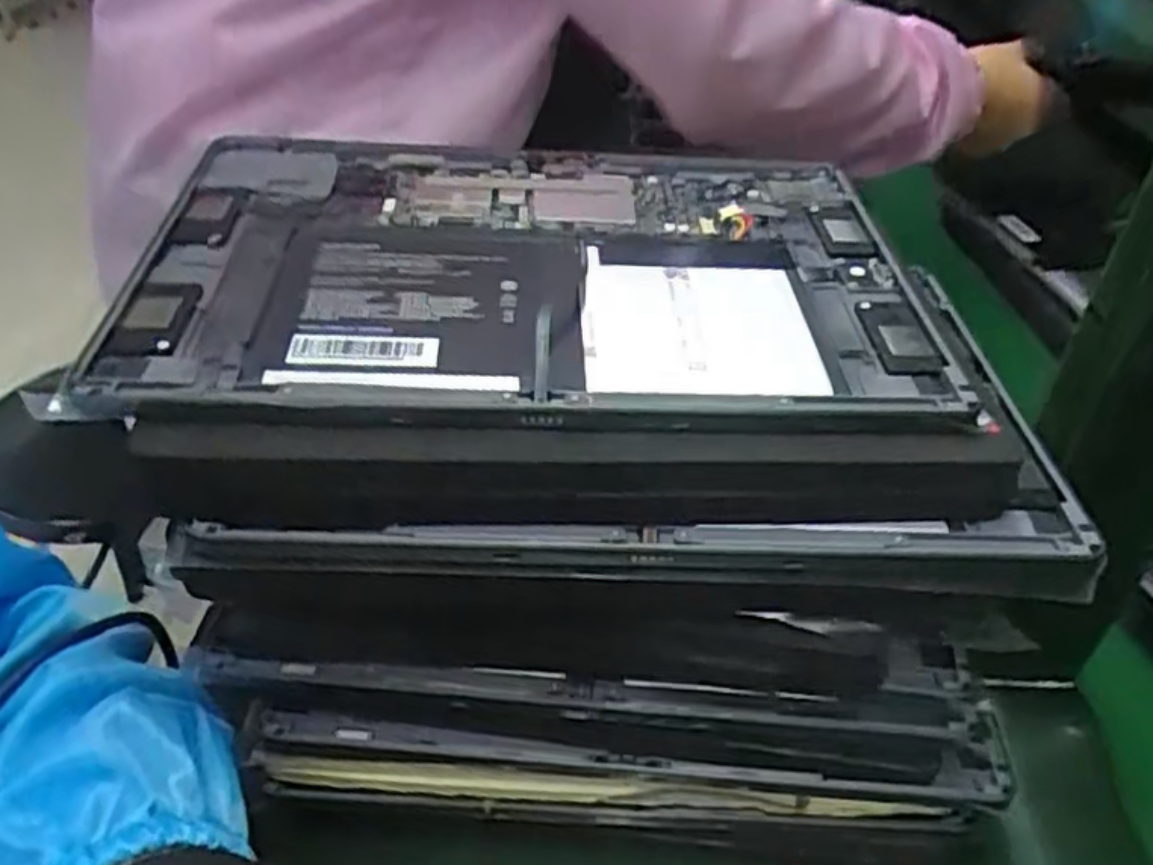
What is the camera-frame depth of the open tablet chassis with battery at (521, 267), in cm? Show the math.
Edges: (47, 404), (1000, 428)
True size across the view ≈ 33.4 cm
Size in pixels = √((1000 - 47)² + (428 - 404)²) = 953 px
Focal length ≈ 920 px
Depth = focal length · true size / size in pixels = 920 · 33.4 / 953 = 32.2 cm
